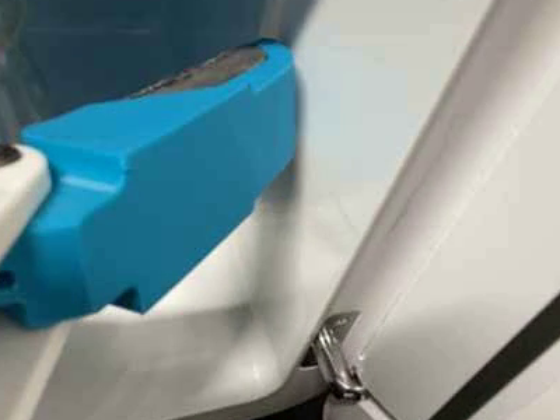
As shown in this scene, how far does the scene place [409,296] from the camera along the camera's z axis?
0.522ft

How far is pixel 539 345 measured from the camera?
0.437 feet

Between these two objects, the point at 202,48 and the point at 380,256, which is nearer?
the point at 380,256

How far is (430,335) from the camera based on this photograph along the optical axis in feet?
0.519

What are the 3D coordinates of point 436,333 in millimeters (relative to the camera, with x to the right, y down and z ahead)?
(40, 31, 156)

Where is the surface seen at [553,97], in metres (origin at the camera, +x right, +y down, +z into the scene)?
(0.050, -0.020, 0.110)

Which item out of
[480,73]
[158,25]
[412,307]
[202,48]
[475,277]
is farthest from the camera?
[158,25]

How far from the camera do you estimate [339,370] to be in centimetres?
19.0

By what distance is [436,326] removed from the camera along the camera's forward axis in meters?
0.155

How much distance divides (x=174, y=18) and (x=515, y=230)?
0.214 meters

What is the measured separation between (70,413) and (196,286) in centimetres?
6.1

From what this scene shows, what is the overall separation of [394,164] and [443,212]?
1.7cm

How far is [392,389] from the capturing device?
7.00 inches

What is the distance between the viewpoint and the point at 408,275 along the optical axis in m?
0.157

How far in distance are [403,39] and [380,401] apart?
110 mm

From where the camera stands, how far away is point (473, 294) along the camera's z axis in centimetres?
14.2

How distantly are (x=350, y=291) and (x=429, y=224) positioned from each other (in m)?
0.038

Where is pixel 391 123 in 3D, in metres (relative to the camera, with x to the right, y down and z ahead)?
(0.025, -0.019, 0.133)

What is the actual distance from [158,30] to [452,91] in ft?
0.745

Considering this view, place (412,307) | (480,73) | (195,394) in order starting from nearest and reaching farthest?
(480,73) → (412,307) → (195,394)

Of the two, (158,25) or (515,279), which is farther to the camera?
(158,25)

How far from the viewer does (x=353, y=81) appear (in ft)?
0.478

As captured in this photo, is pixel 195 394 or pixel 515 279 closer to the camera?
pixel 515 279
